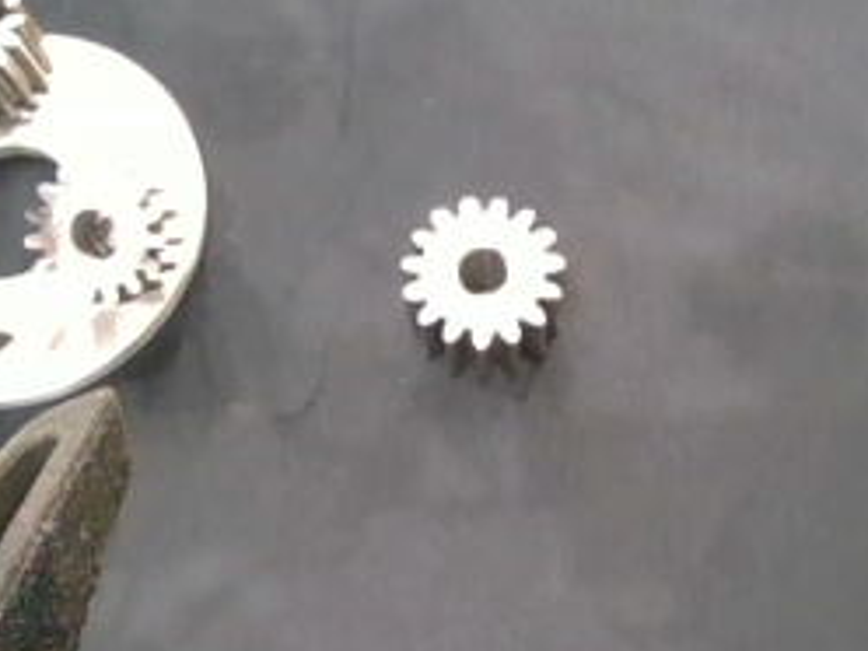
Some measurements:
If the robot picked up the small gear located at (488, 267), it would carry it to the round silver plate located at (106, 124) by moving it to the left in the frame.
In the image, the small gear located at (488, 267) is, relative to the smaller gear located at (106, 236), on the right.
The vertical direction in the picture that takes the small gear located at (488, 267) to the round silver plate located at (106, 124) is up.
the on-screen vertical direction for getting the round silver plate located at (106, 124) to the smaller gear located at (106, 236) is down
